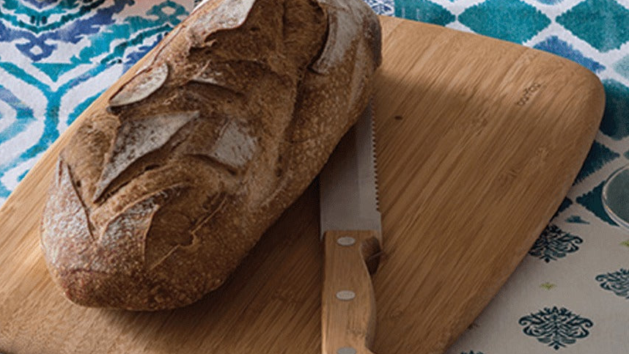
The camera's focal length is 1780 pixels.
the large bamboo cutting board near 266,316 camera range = 72.3 centimeters
